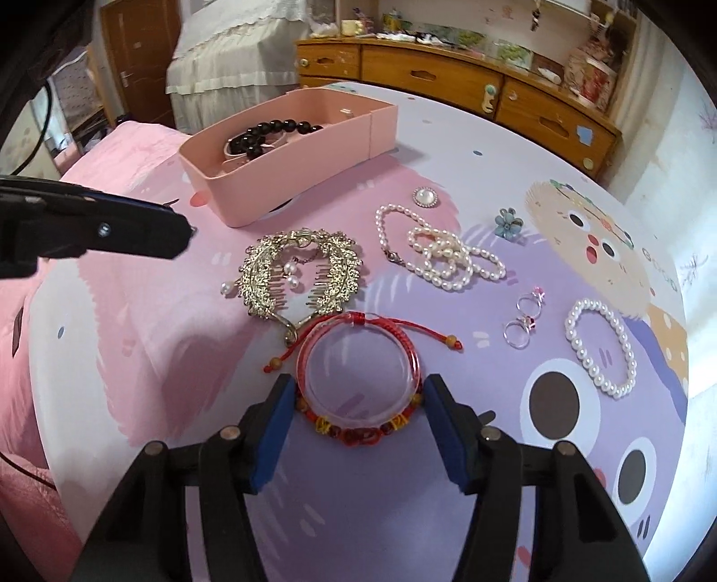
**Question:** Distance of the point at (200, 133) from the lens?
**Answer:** 7.6 in or so.

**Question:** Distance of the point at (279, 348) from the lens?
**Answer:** 5.4 in or so.

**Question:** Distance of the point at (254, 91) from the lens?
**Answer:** 35.4 in or so.

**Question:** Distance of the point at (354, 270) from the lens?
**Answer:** 6.2 in or so.

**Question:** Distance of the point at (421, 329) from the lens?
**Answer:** 5.6 in or so.

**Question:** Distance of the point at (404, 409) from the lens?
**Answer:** 4.6 in or so.

